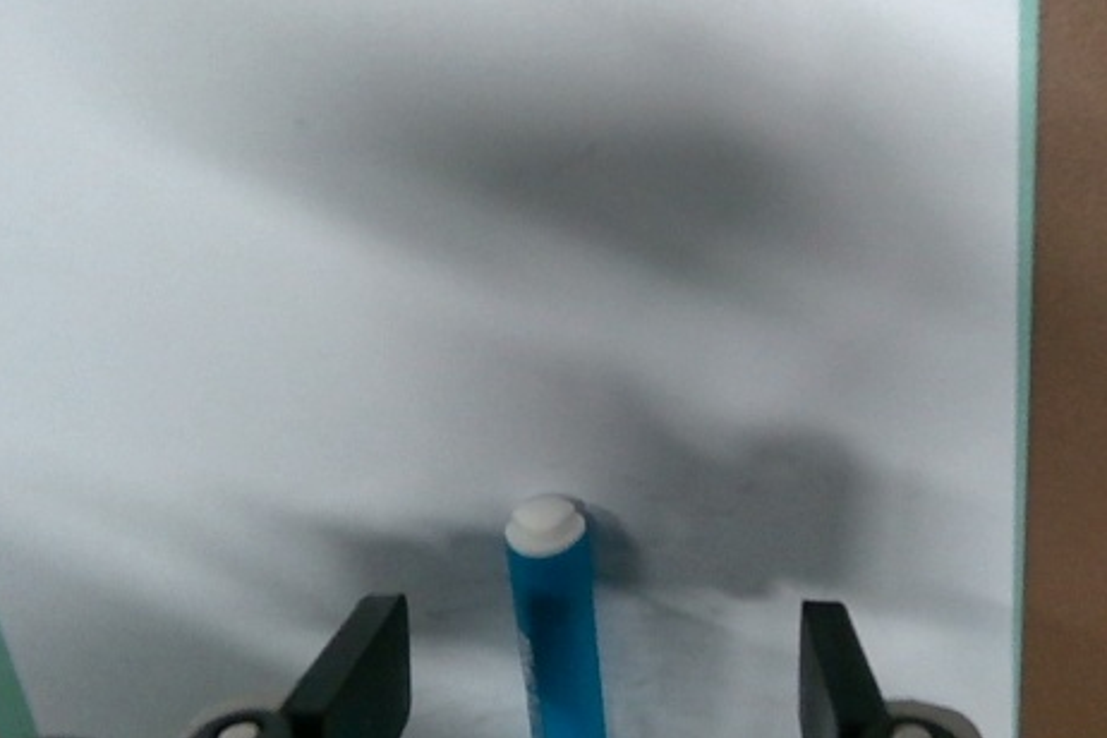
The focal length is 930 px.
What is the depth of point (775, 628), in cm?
19.2
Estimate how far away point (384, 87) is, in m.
0.161
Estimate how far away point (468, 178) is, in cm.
16.5
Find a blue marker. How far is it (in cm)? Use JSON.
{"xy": [547, 535], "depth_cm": 17.6}
